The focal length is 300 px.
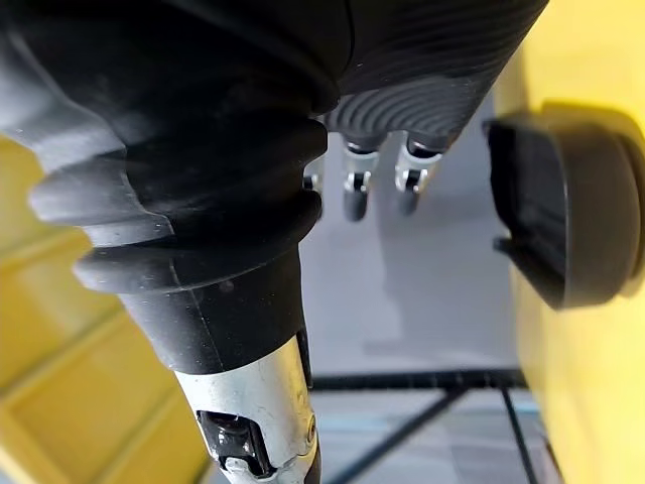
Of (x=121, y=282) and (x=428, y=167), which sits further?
(x=428, y=167)

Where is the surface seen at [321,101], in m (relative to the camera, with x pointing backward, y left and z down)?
(-0.070, -0.002, -0.035)

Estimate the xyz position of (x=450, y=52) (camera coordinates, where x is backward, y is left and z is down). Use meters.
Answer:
(-0.077, -0.035, -0.051)

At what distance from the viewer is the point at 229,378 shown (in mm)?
86

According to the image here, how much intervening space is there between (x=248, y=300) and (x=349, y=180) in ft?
0.386

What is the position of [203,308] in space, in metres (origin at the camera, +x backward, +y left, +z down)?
(-0.076, 0.028, 0.014)

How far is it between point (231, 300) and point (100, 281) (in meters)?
0.028

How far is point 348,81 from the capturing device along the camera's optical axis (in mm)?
79

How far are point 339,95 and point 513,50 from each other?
54 mm

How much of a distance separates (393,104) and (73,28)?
3.42 inches

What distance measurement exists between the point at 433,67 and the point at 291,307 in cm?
7.8

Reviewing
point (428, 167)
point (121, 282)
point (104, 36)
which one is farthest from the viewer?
point (428, 167)

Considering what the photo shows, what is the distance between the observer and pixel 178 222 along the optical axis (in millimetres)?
60

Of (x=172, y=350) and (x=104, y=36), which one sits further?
(x=172, y=350)

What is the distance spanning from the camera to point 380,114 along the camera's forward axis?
10.4cm

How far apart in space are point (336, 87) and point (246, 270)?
48 mm

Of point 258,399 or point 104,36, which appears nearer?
point 104,36

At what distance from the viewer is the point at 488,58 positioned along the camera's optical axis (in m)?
0.080

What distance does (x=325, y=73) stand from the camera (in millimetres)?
65

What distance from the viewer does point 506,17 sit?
0.068 m

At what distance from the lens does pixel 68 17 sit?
0.037 meters

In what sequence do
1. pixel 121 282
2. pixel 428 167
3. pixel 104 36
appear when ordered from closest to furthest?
pixel 104 36
pixel 121 282
pixel 428 167

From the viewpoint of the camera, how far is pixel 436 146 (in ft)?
0.439
